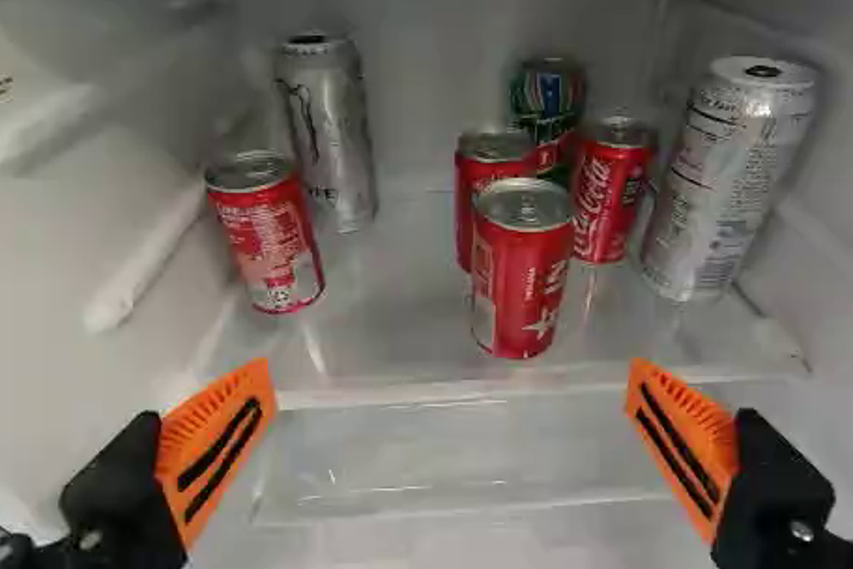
The Euclidean distance from the partly hidden red can near 474,165 to the tall silver can near 330,139 measures 122 millimetres.
The Euclidean distance from the multicoloured can near 549,96 to the short red can near 266,248 measures 258 millimetres.
The span of the short red can near 266,248 from edge to edge is 50 millimetres.
In the real world, the longest dimension of the short red can near 266,248 is about 109 millimetres.
